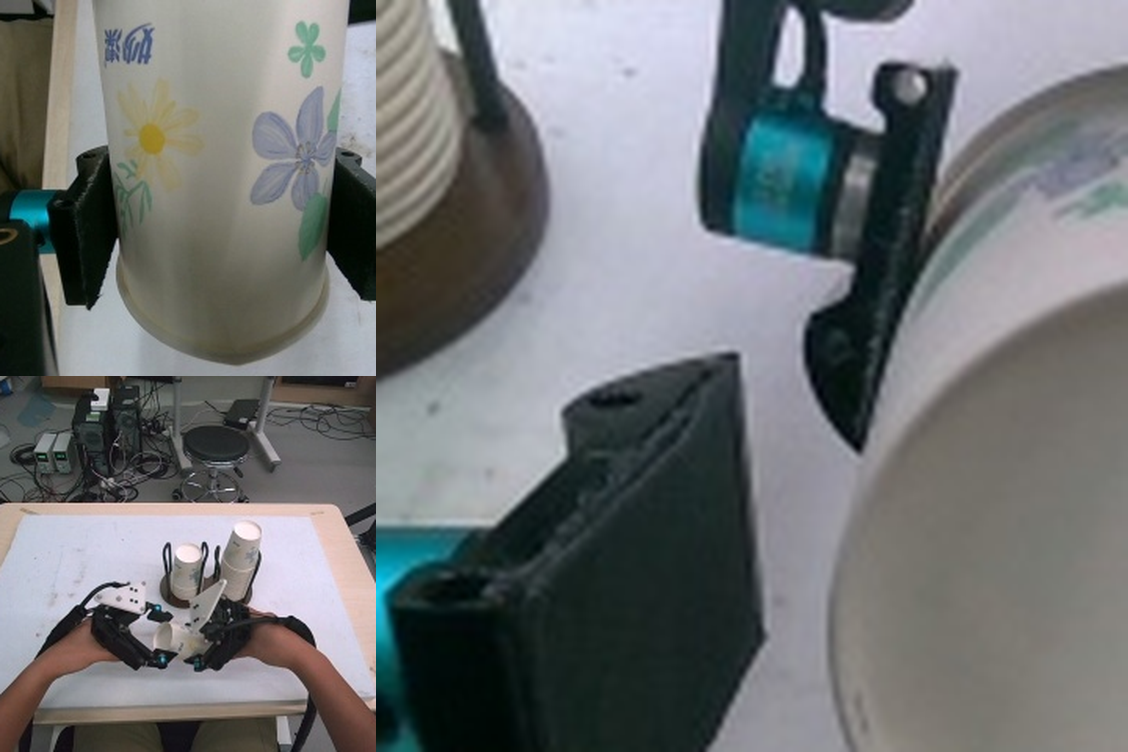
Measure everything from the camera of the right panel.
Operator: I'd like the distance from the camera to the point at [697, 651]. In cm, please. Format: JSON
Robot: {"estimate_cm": 9.4}
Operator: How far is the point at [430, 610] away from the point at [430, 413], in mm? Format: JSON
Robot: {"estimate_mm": 207}
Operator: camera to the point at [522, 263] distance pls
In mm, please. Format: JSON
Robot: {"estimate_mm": 296}
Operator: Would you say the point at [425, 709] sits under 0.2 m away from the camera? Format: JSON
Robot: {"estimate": true}
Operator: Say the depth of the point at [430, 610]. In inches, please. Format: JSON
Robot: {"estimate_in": 2.9}
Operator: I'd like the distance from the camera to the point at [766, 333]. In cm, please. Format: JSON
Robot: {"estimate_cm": 28.3}
